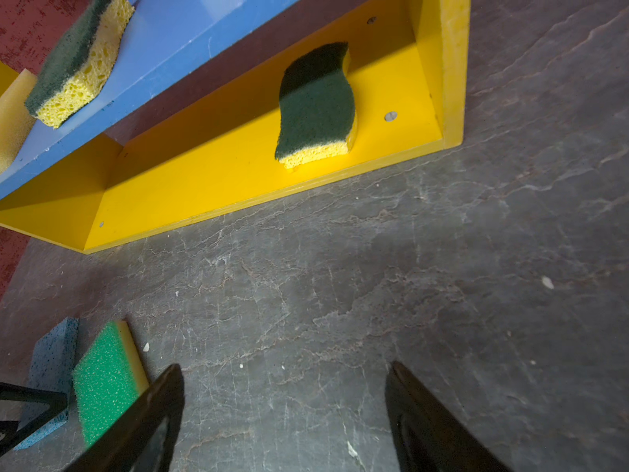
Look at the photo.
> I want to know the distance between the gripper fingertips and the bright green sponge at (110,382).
24.3 cm.
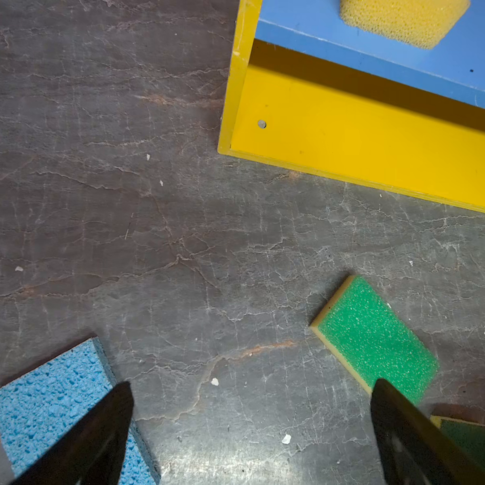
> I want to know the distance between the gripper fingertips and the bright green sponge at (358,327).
19.5 cm.
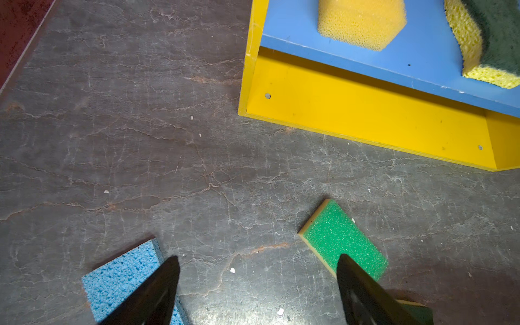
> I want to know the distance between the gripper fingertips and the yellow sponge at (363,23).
19.3 cm.
